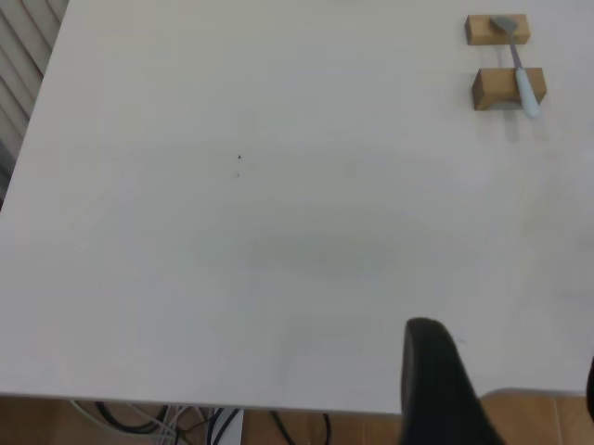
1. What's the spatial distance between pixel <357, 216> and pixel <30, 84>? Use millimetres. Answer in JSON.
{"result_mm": 523}
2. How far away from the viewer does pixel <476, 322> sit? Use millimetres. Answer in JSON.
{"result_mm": 471}
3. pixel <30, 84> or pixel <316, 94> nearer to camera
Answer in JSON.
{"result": "pixel <316, 94>"}
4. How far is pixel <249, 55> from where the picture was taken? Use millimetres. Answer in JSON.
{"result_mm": 599}
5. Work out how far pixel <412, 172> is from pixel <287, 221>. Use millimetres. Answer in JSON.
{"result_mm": 127}
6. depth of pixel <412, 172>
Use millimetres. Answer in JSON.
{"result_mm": 533}
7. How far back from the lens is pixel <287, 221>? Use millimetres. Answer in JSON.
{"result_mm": 515}
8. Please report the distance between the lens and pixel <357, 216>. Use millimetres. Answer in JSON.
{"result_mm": 516}
